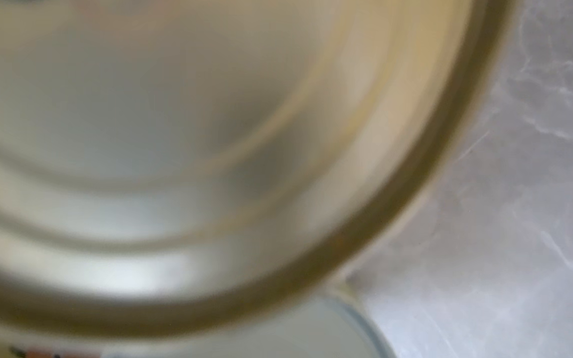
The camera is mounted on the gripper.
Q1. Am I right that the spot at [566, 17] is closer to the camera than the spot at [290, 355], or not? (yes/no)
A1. no

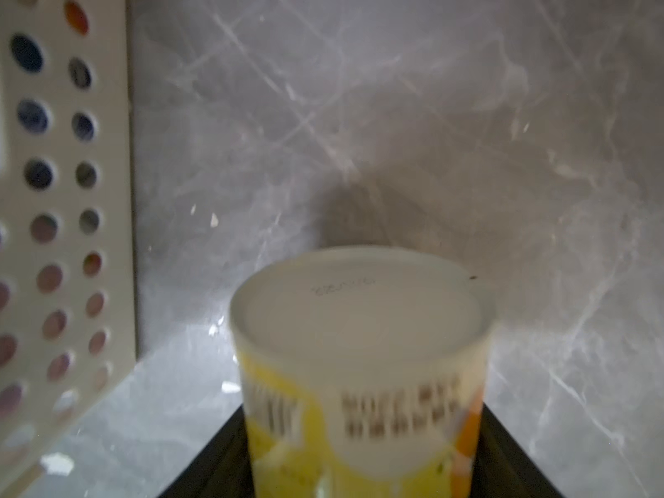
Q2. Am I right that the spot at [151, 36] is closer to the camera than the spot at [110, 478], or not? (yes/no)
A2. yes

